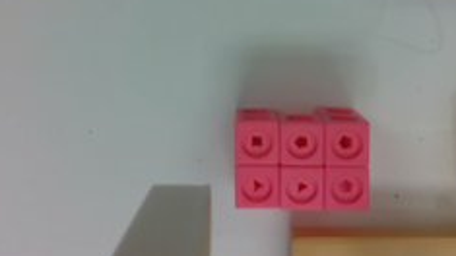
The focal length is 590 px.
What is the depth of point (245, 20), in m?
0.296
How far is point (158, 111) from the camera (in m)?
0.298
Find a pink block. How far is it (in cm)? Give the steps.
Location: (348, 183)
Edges: (326, 188), (369, 188)
Span in the image = 369 − 326 = 43 px
Actual span ≈ 1.9 cm
Distance from the camera = focal length × actual span / span in the image = 590 × 1.9 / 43 = 26.1 cm
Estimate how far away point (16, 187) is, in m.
0.298
